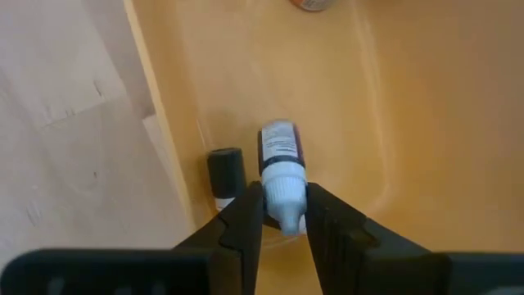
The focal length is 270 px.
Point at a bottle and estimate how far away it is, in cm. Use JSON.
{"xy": [281, 164], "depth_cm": 9.9}
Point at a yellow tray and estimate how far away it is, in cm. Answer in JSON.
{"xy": [426, 123], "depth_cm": 15.3}
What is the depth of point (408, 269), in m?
0.04
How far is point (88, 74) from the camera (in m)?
0.14
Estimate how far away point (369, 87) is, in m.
0.16
